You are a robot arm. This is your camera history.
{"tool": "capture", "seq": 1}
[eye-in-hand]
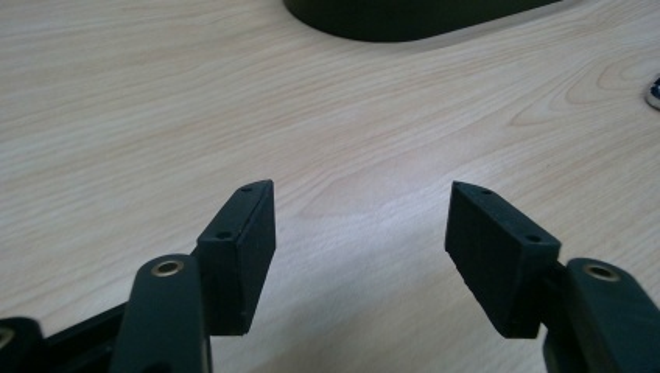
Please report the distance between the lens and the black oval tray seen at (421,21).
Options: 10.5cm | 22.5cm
22.5cm
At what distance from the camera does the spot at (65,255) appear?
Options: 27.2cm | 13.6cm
13.6cm
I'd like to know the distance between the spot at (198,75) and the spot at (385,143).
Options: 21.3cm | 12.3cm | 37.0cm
12.3cm
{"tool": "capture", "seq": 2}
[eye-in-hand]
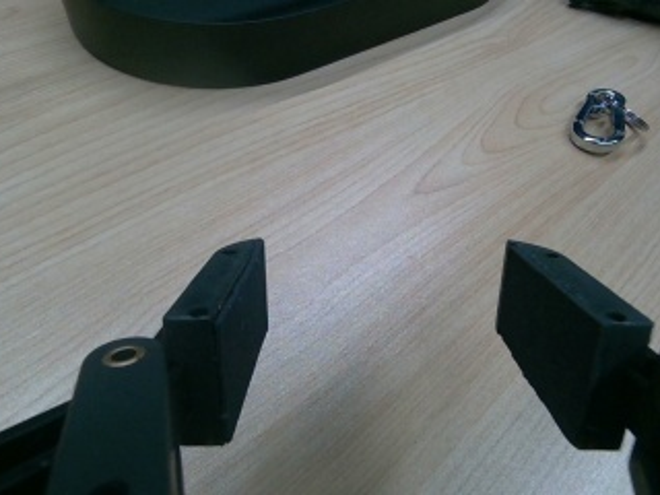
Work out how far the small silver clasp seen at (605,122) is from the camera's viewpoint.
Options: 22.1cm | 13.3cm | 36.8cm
22.1cm
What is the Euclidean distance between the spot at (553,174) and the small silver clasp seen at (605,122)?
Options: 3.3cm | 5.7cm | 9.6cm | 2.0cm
5.7cm
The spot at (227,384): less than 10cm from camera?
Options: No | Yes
Yes
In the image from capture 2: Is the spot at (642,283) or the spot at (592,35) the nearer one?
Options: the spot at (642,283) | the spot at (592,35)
the spot at (642,283)
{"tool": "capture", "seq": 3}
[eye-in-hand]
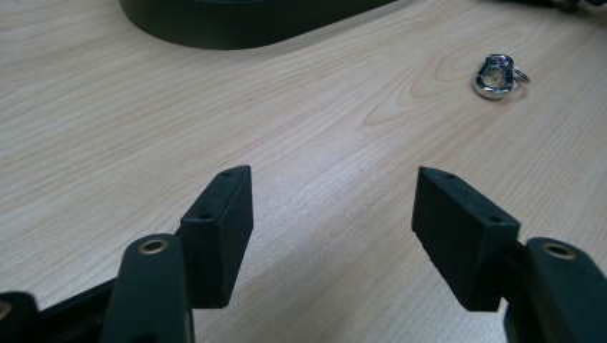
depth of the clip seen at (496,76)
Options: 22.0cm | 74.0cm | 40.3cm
22.0cm
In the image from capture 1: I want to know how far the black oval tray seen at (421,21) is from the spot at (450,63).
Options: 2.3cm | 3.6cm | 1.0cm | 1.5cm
3.6cm
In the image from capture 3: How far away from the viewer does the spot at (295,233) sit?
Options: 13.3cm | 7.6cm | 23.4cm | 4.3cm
13.3cm
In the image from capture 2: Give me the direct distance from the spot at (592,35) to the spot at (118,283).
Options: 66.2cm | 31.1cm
31.1cm
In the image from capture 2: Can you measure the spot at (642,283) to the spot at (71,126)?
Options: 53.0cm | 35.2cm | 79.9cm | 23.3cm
23.3cm
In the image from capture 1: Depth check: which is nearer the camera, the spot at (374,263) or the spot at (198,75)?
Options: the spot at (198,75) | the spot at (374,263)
the spot at (374,263)
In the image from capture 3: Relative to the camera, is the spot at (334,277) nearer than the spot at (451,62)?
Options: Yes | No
Yes
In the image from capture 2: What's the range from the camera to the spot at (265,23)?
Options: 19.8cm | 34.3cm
19.8cm
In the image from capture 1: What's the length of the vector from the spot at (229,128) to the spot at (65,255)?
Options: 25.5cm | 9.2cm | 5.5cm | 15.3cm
9.2cm
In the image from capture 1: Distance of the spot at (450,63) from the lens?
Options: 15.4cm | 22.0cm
22.0cm
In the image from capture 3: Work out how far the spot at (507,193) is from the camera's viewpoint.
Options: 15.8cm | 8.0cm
15.8cm
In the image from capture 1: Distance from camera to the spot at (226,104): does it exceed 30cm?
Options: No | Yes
No
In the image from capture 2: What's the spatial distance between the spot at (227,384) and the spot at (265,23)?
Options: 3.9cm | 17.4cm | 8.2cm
17.4cm
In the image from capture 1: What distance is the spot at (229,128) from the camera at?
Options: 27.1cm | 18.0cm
18.0cm
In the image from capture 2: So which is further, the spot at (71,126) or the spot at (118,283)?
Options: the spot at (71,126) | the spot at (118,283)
the spot at (71,126)
